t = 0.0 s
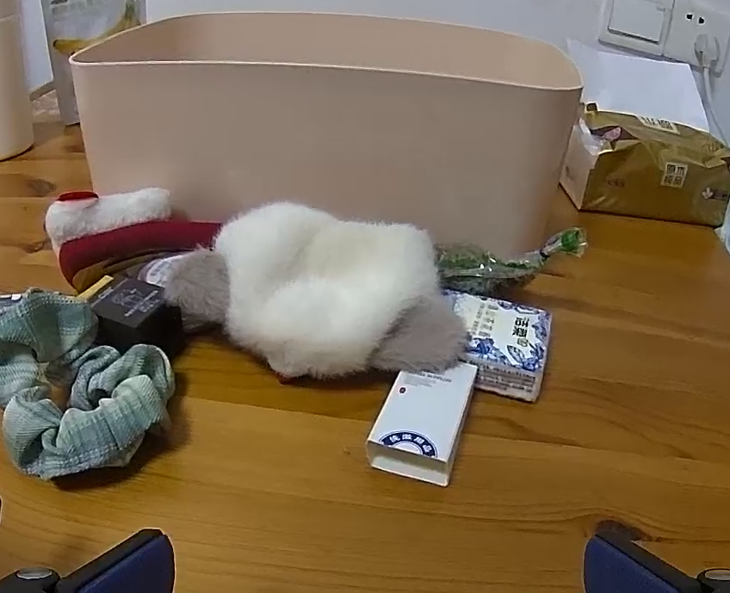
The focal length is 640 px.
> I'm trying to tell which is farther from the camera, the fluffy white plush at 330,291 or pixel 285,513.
The fluffy white plush at 330,291
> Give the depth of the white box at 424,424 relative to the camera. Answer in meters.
0.242m
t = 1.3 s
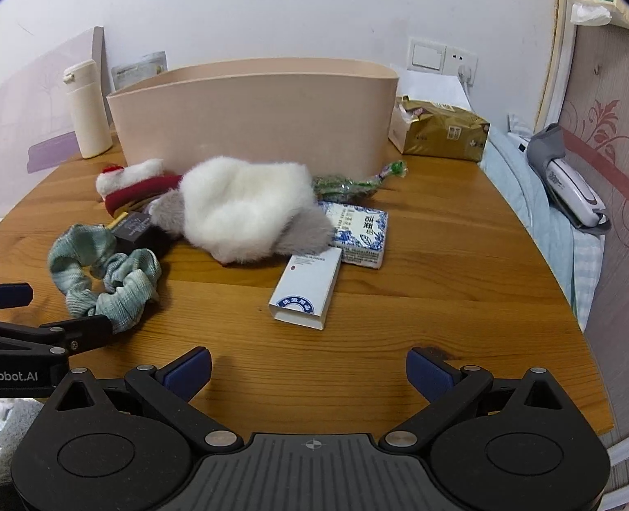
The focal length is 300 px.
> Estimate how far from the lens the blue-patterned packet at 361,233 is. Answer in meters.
0.211m
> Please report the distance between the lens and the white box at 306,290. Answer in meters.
0.180m
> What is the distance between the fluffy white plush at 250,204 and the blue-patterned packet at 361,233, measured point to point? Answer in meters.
0.078m
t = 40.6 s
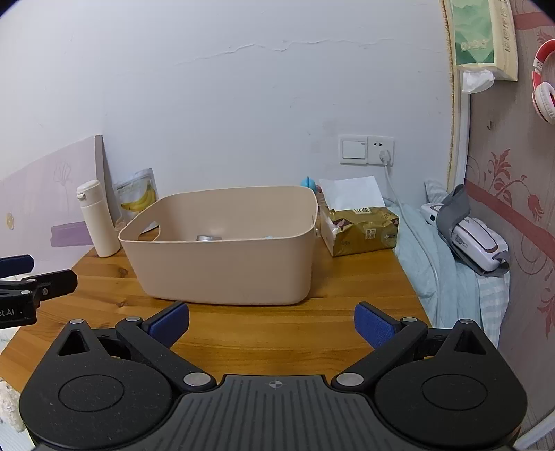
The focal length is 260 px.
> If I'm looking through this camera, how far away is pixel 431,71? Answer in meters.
0.547m
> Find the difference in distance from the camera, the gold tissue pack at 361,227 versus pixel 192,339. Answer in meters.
0.118m
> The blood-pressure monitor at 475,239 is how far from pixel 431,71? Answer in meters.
0.525m
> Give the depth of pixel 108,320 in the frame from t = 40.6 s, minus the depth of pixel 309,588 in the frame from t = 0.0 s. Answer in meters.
0.151m
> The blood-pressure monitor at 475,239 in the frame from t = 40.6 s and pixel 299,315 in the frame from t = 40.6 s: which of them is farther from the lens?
The blood-pressure monitor at 475,239 in the frame from t = 40.6 s
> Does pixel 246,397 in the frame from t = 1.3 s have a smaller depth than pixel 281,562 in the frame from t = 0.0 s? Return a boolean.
True
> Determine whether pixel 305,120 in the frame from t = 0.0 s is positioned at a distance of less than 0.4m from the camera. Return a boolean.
True
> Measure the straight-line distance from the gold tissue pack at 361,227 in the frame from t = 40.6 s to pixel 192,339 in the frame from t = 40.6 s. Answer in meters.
0.323m
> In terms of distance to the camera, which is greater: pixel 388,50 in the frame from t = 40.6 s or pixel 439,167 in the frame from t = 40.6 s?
Pixel 439,167 in the frame from t = 40.6 s
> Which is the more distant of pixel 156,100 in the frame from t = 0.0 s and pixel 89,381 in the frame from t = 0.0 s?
Pixel 156,100 in the frame from t = 0.0 s
